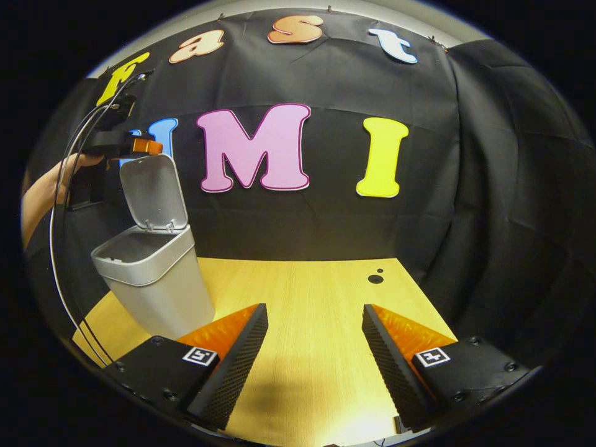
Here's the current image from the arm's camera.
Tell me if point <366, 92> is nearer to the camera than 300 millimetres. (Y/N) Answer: N
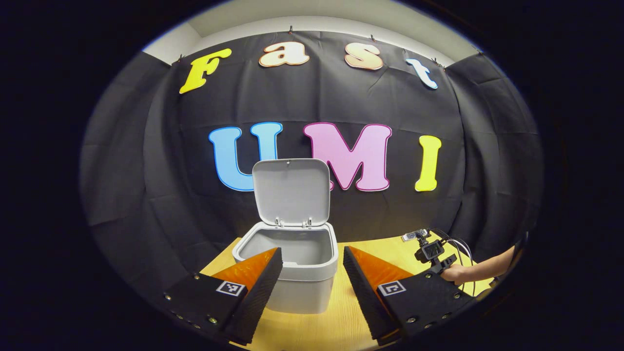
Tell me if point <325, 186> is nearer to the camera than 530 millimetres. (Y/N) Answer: Y
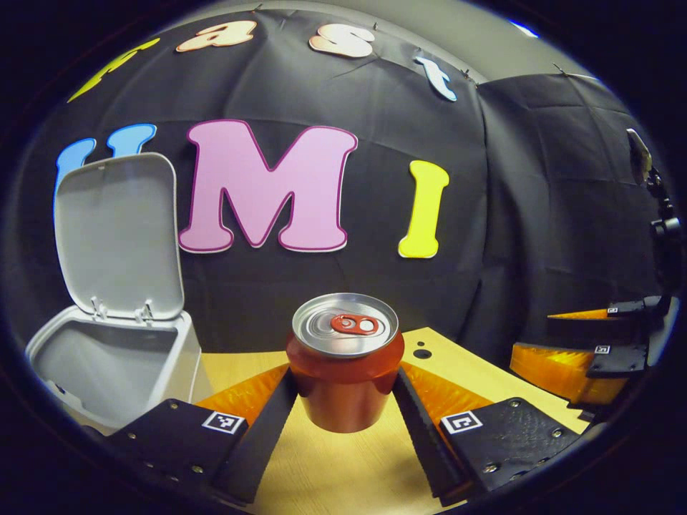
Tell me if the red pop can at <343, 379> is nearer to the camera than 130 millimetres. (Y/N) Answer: Y
